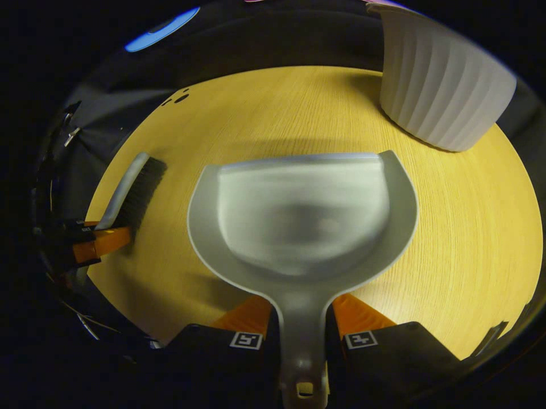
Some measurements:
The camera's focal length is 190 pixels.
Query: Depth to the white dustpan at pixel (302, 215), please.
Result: Estimated at 170 millimetres.
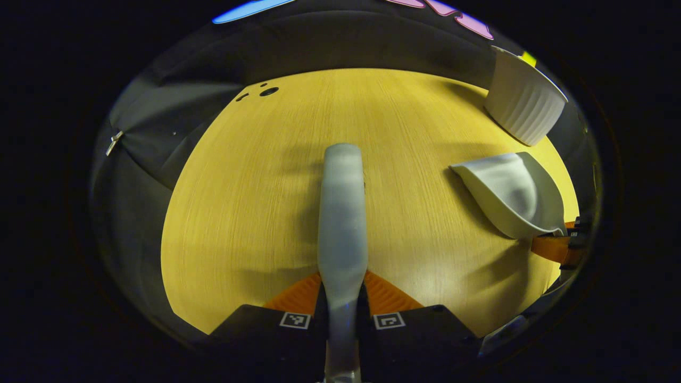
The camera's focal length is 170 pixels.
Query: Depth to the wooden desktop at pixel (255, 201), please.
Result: Estimated at 197 millimetres.
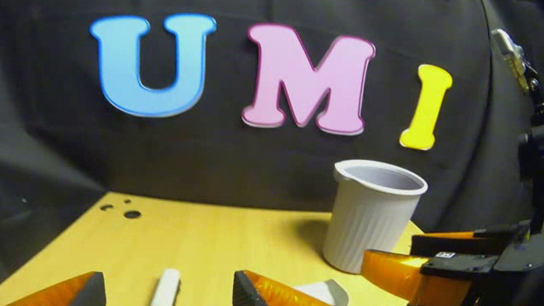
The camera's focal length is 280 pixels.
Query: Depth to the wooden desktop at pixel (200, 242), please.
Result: Estimated at 674 millimetres.
